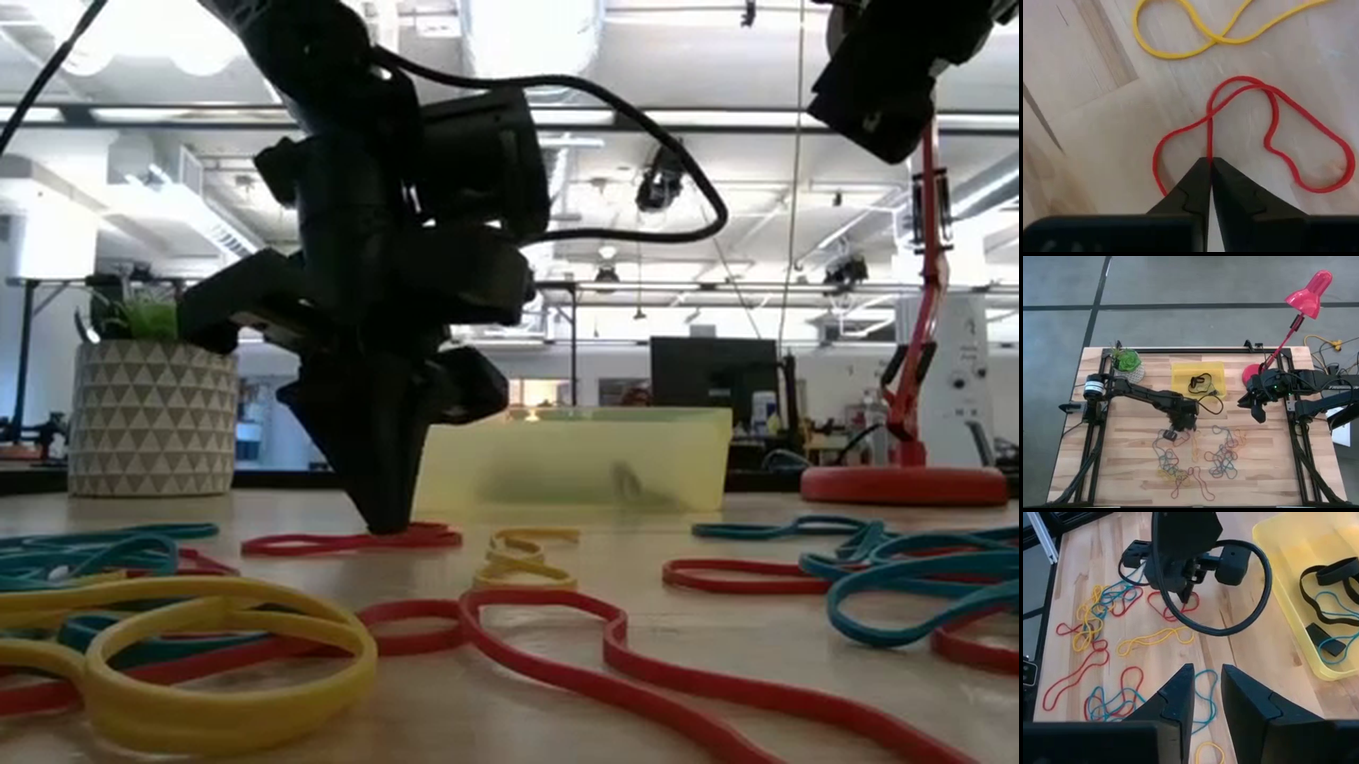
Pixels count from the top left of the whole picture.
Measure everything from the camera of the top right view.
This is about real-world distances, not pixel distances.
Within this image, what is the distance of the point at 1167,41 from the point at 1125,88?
0.02m

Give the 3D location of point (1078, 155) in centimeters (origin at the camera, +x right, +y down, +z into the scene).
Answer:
(-3.8, 1.0, 7.6)

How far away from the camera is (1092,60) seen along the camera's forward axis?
7.4cm

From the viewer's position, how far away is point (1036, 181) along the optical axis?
74 mm

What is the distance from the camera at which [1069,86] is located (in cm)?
7.4

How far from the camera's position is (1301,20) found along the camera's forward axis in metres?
0.09

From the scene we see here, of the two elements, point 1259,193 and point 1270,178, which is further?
point 1270,178

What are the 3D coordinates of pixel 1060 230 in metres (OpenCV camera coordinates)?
(-0.020, 0.016, 0.034)

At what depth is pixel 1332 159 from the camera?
0.10m

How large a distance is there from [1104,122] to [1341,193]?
4.07 inches

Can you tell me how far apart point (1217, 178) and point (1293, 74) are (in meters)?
0.05

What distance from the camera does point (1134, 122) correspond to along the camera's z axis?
0.08 meters

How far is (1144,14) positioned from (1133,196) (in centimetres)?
6.4

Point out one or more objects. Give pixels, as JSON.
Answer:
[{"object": "yellow band", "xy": [1216, 39]}]

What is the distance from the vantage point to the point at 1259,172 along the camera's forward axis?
9.0cm

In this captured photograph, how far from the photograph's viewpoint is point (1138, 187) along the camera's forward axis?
3.20 inches
